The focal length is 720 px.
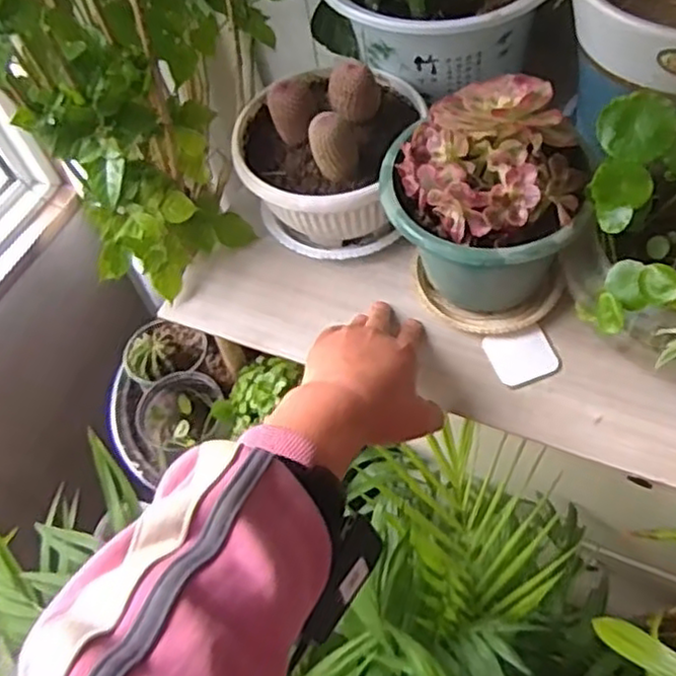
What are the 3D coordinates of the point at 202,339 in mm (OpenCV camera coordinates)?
(-179, -2, 987)

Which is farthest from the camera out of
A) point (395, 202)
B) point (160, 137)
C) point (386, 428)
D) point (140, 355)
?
point (140, 355)

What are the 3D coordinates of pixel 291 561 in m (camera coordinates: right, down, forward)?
(-0.020, 0.099, 0.340)

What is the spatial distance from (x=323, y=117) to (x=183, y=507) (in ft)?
1.110

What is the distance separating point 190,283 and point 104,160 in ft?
0.541

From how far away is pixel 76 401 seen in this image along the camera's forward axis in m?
1.269

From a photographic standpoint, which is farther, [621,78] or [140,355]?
[140,355]

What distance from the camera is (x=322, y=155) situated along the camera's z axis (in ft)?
1.865

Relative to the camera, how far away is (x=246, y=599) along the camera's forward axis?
0.317 m

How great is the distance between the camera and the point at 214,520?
1.079 feet

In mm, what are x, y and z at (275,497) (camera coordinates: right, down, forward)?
(-28, 72, 344)

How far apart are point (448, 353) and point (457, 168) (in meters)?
0.167

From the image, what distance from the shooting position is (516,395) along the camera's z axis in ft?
1.849

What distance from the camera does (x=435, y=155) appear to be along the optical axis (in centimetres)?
50.4

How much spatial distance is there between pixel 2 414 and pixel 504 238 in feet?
2.996

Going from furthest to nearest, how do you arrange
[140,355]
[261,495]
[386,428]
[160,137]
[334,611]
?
1. [140,355]
2. [160,137]
3. [386,428]
4. [334,611]
5. [261,495]

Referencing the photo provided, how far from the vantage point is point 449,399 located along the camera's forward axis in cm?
57.9

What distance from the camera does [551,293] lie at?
0.604 meters

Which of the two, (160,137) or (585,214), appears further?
(160,137)

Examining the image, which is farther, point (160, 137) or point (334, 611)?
point (160, 137)

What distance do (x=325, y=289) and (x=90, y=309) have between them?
2.250ft

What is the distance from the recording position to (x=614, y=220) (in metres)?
0.475

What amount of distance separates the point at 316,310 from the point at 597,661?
410 millimetres
